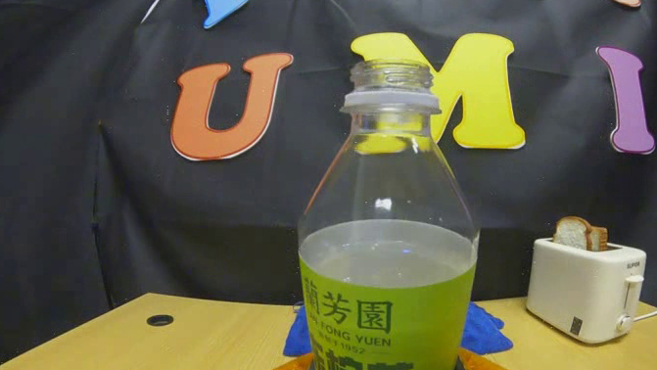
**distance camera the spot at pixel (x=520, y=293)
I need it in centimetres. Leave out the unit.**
51.4

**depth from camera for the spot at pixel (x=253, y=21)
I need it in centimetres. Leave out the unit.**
69.8

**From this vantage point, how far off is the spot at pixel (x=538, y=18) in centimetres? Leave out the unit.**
53.9

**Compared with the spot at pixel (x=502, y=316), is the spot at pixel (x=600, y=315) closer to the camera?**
yep

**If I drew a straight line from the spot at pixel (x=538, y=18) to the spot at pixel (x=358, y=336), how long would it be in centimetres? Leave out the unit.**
86.7

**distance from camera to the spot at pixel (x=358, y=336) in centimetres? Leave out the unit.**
8.6

